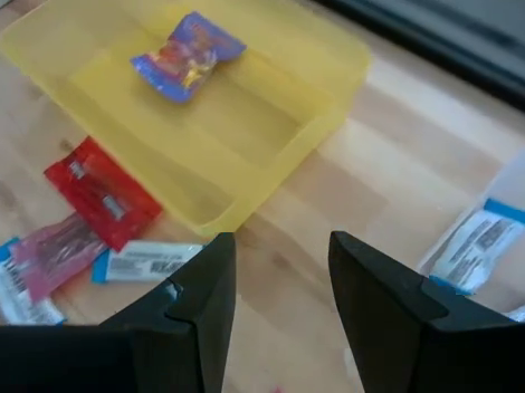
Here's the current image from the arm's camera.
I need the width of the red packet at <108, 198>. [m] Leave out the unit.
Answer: 0.047
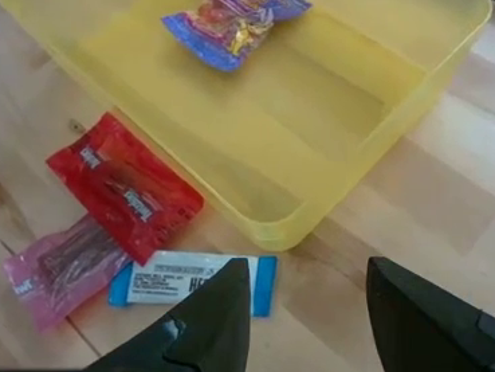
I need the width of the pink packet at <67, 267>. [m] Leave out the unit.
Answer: 0.059
